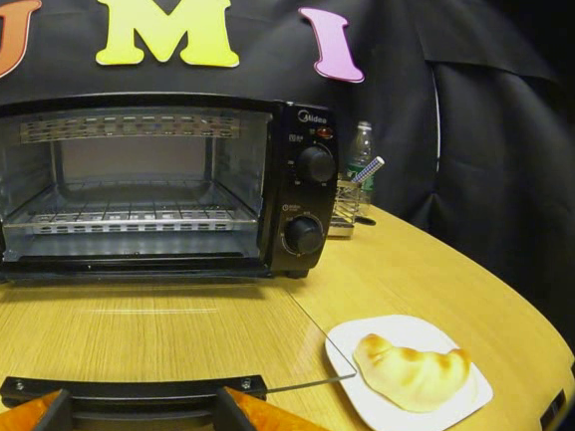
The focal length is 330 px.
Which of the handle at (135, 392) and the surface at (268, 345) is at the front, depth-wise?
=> the handle at (135, 392)
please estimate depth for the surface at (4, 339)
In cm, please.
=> 13.4 cm
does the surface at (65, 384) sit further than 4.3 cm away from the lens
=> yes
